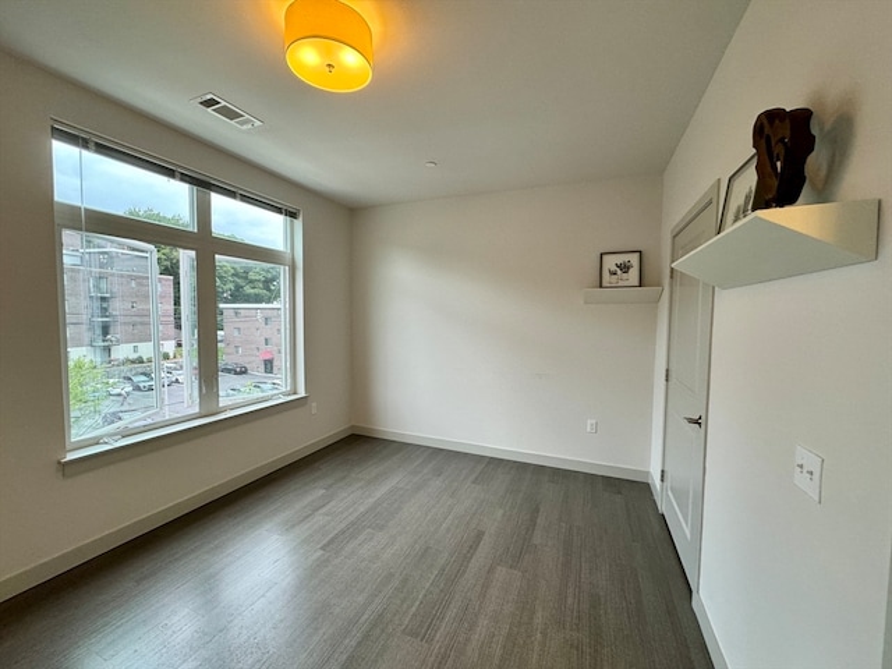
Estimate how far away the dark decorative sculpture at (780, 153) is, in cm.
92.7
